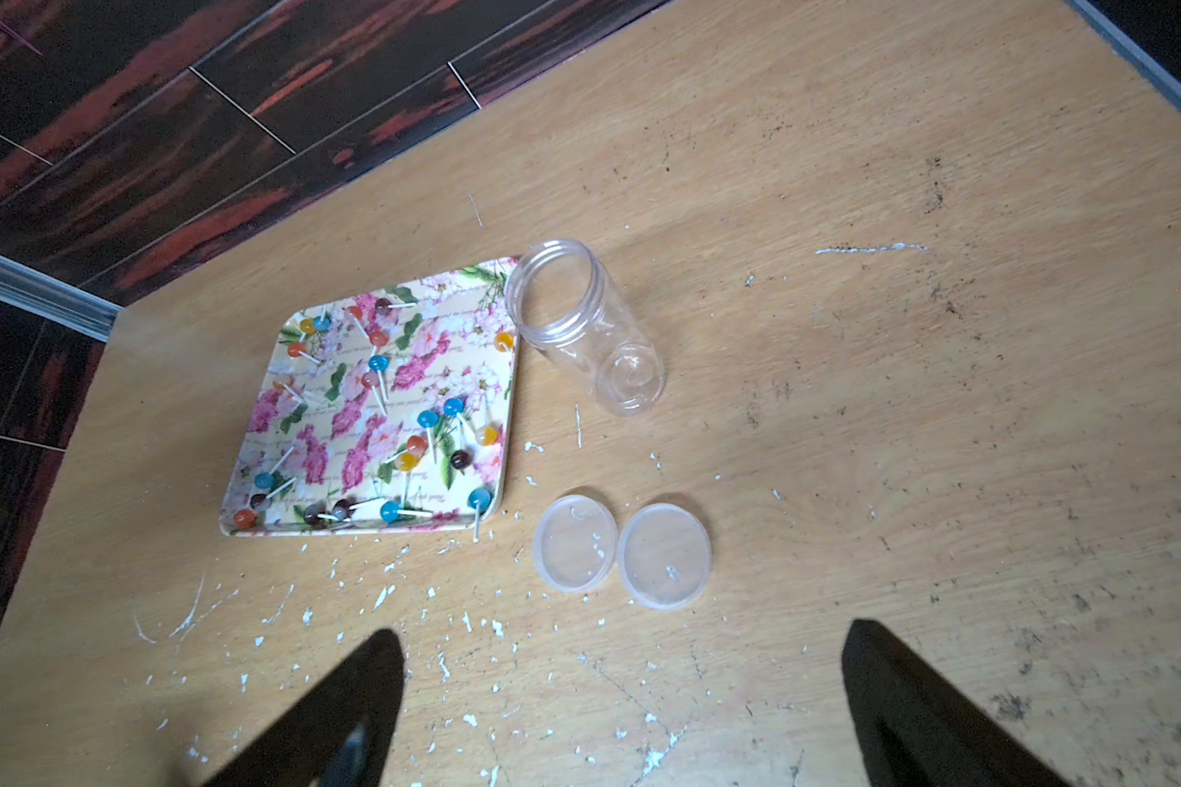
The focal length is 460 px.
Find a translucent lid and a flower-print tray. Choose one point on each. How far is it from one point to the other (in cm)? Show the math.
Translucent lid: at (664, 558), depth ≈ 27.3 cm
Flower-print tray: at (322, 428), depth ≈ 42.0 cm
Gap in the image plane ≈ 30.4 cm
Depth gap = 42.0 − 27.3 = 14.7 cm
Distance = √(gap in the image plane² + depth gap²) = √(30.4² + 14.7²) = 33.8 cm
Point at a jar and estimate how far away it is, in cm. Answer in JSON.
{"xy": [560, 325], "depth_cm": 22.1}
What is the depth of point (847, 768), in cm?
21.2
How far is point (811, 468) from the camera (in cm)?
26.2
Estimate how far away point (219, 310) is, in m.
0.57
